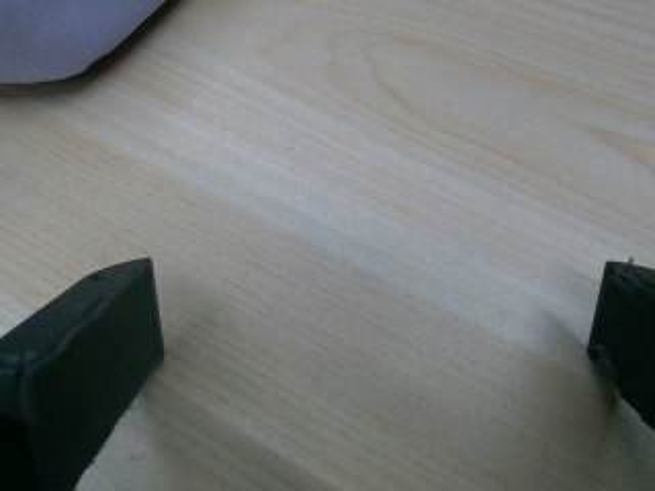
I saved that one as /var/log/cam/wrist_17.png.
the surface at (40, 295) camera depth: 4 in
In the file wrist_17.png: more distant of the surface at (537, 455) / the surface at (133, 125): the surface at (133, 125)
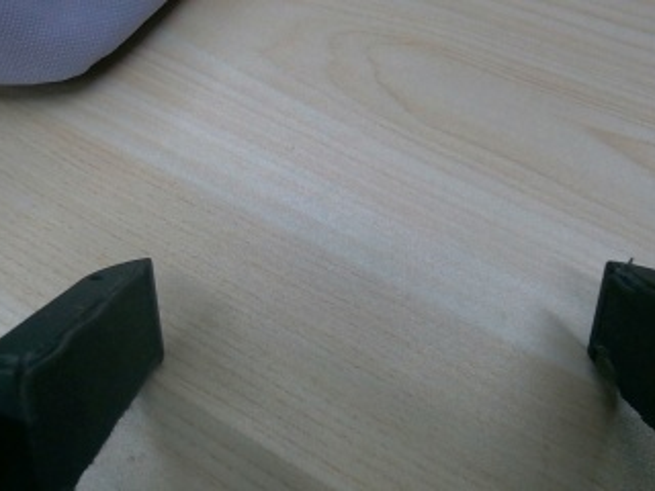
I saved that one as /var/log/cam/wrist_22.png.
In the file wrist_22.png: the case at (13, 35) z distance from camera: 5 in
